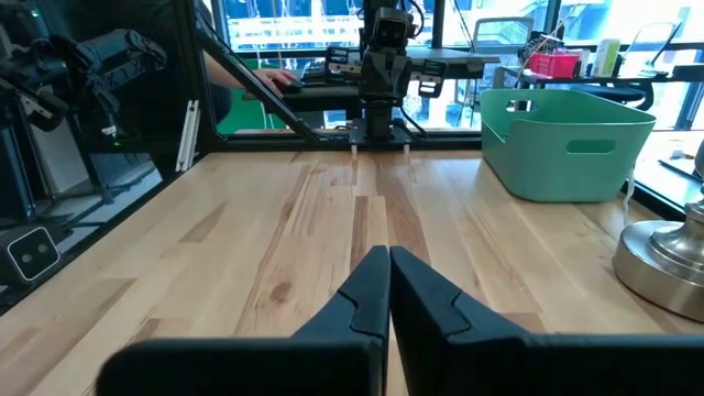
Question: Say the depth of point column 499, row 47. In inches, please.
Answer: It's roughly 119.2 in from the lens.

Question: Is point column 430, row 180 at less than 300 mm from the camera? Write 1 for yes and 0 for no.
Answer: 0

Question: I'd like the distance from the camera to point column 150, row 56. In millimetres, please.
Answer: I'd say 880 mm.

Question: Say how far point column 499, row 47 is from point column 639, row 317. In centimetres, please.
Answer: Somewhere around 319.7 cm.

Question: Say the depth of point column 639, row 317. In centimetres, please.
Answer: I'd say 31.3 cm.

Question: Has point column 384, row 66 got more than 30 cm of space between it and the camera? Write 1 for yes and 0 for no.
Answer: 1

